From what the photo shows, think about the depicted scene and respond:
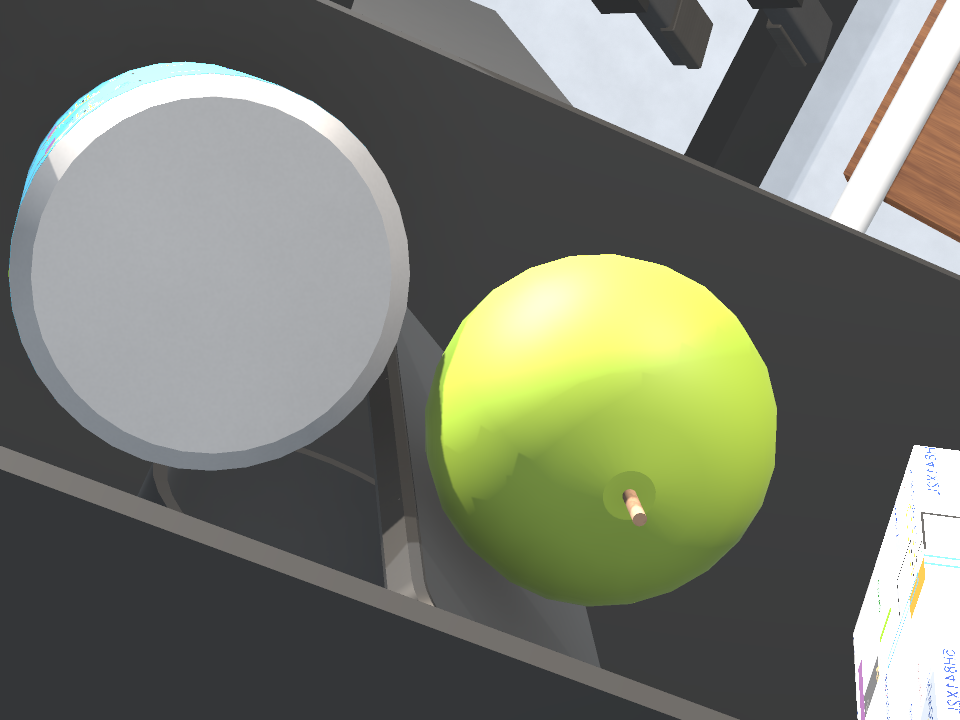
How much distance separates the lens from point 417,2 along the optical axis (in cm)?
149.4

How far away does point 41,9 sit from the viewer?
534 millimetres

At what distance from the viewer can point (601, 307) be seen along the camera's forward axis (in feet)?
1.37

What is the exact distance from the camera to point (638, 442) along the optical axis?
0.41 meters

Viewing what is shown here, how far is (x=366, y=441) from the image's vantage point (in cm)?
58.3

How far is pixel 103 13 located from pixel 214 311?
0.13 m

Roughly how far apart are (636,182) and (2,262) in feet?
0.50

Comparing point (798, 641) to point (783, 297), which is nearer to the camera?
point (783, 297)

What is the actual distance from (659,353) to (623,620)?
0.21 meters

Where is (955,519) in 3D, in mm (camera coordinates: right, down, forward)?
(101, 34, 498)

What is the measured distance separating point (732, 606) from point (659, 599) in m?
0.02

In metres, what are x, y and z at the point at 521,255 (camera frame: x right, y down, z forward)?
(0.010, -0.025, 0.568)

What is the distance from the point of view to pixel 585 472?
16.21 inches

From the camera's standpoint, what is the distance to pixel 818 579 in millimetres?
611

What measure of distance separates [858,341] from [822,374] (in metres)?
0.01

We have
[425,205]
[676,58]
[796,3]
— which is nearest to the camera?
[425,205]

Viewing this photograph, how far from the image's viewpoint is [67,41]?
537 mm

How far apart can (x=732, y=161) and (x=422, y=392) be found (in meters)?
2.28

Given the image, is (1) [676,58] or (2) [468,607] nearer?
(2) [468,607]

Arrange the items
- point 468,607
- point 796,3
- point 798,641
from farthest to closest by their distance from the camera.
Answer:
point 796,3 → point 798,641 → point 468,607

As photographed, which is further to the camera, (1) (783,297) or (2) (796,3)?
(2) (796,3)

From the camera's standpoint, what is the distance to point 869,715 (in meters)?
0.52

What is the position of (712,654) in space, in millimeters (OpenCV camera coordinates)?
(61, 77, 616)
